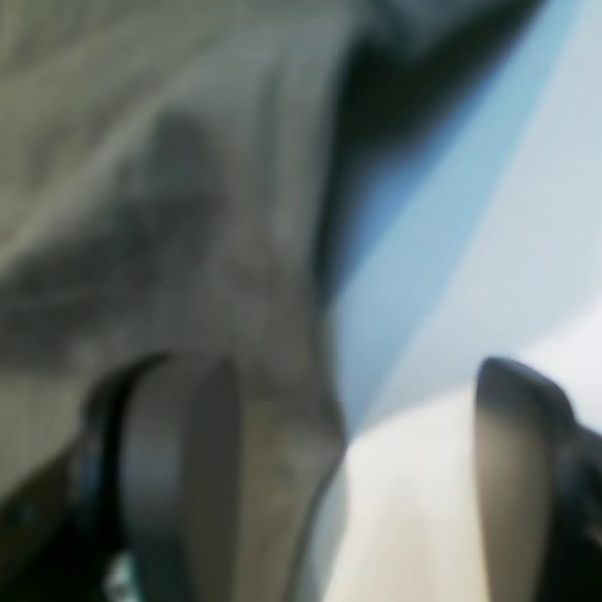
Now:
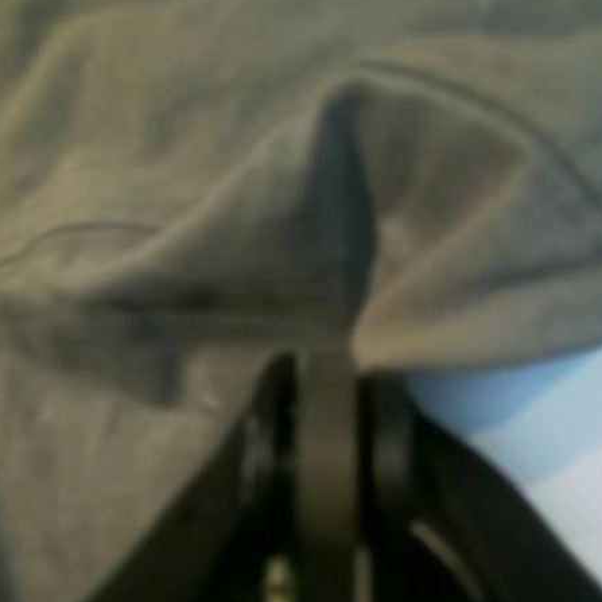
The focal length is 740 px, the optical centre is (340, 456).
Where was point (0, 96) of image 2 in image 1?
out of view
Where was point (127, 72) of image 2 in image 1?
[10, 131]
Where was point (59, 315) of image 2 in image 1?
out of view
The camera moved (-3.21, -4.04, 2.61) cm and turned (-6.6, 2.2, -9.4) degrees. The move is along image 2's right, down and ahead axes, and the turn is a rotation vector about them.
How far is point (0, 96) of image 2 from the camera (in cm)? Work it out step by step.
Match in image 1: out of view, so can't triangulate
Depth by eye ≈ 16.1 cm
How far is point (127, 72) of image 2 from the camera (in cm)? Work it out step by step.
Match in image 1: (10, 131)
Lens distortion: small
With the camera's turn undone = (10, 131) rotated by (6.6, -2.2, 9.4) degrees = (23, -41)
Parallax in y = -41 − 72 = -113 px
Pixels from centre = -41 − 456 = -497 px
Depth = (focal length × move down − pixels from centre × move ahead) / parallax = (740 × (-4.04) − (-497) × 2.61) / (-113) = (-2989.6 − (-1297.17)) / (-113) = -1692.43 / (-113) = 15.0 cm
